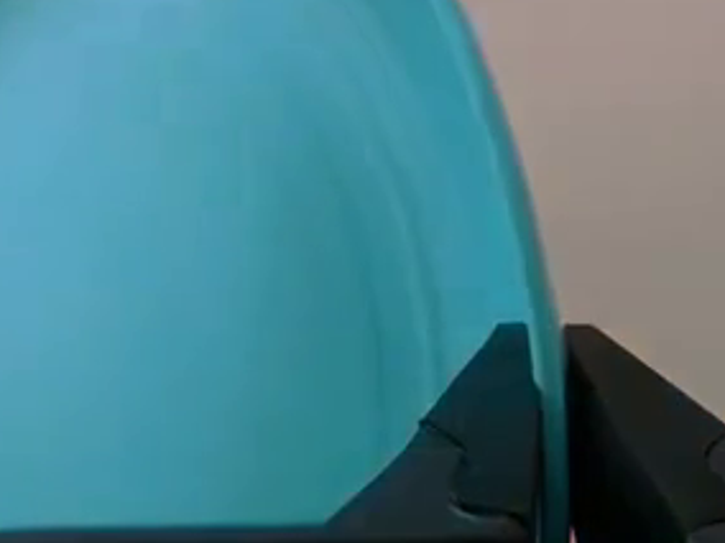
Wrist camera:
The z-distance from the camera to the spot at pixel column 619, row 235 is 0.269 metres.
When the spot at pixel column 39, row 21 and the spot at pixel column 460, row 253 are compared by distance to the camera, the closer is the spot at pixel column 460, row 253.
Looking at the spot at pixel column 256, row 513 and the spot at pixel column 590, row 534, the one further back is the spot at pixel column 256, row 513.
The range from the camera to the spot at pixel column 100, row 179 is 0.154 metres.
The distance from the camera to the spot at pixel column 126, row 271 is 0.152 metres.
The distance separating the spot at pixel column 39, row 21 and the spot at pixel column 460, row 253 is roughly 0.095 metres.
